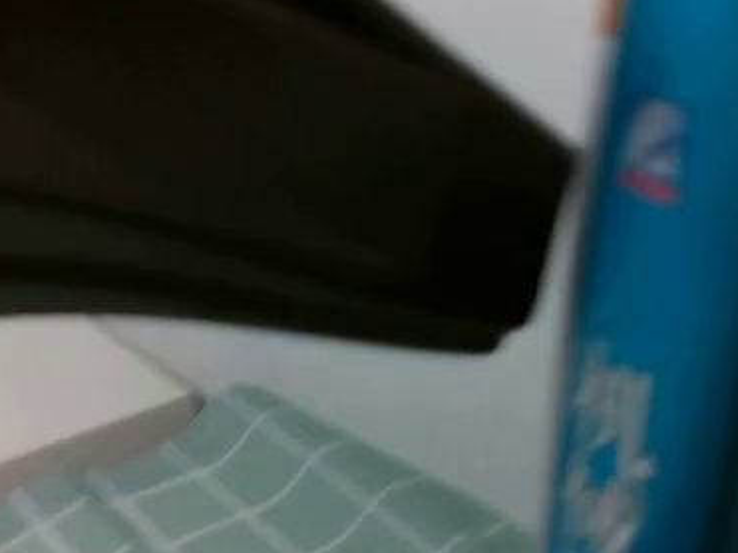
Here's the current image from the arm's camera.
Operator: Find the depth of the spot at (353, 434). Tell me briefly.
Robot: 555mm, roughly.
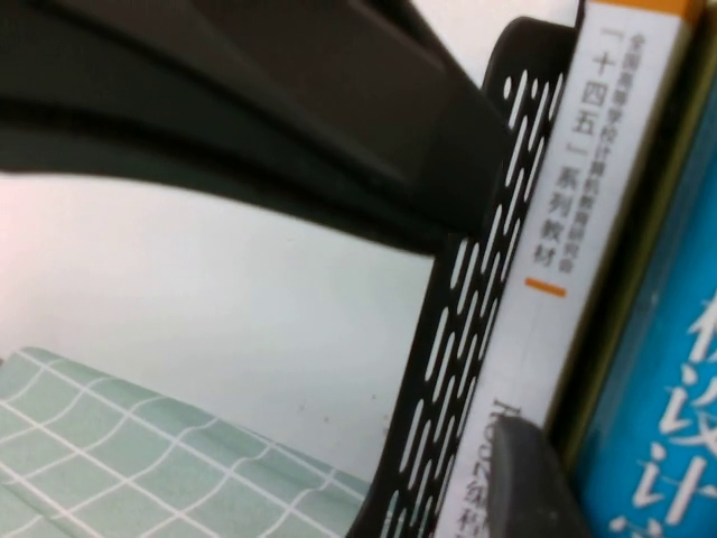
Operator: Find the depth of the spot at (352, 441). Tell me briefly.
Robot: 403mm, roughly.
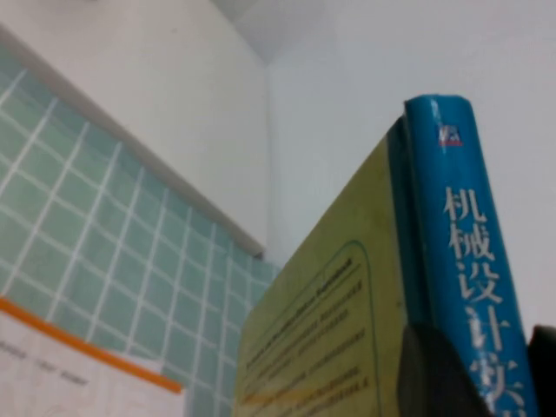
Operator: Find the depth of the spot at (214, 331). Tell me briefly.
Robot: 612mm, roughly.
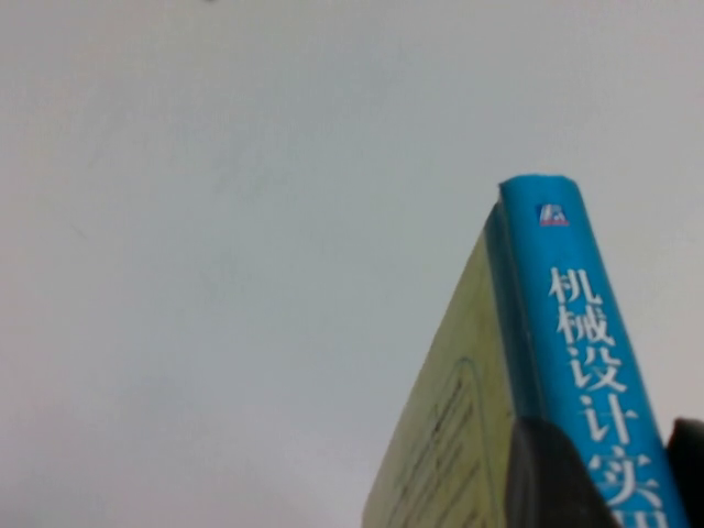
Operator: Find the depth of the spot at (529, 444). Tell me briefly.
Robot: 98mm, roughly.
